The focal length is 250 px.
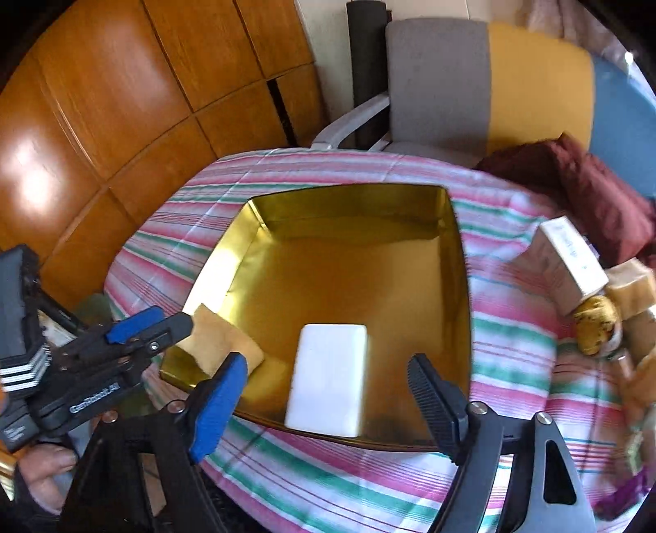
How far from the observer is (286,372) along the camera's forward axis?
0.765 ft

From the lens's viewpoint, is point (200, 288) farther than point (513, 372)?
Yes

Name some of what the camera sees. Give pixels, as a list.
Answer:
- black roll (365, 62)

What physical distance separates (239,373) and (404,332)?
0.170 meters

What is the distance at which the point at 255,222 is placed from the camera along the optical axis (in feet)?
1.194

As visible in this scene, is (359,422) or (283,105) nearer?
(359,422)

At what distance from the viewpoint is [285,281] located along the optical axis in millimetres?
300

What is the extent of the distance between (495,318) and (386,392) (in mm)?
131

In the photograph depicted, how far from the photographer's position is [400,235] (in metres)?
0.298

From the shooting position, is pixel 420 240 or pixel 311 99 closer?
pixel 420 240

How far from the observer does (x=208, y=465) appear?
18.8 cm

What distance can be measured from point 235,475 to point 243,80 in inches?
44.00

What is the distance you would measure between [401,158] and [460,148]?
52.0cm

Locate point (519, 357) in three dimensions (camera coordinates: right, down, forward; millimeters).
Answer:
(186, 71, 181)

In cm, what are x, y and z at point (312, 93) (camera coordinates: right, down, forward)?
(-6.0, -96.0, 101.8)

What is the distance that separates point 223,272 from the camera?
1.023 feet

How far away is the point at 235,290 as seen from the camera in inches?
12.31

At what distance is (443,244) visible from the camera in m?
0.271
